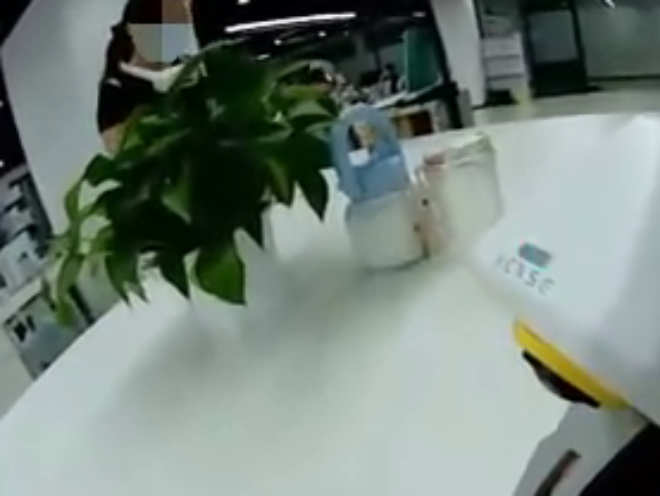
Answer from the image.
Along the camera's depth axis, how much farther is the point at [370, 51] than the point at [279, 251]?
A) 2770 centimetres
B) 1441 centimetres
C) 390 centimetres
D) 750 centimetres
C)
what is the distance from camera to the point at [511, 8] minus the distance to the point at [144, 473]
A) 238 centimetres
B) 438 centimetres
B)
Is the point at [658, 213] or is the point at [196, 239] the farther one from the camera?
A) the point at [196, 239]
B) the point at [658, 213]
A)
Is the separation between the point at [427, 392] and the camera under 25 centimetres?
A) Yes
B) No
B)
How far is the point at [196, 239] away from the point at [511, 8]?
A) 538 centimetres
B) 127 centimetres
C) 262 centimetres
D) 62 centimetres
A)
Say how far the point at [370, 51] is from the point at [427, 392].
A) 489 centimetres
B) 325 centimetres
A)
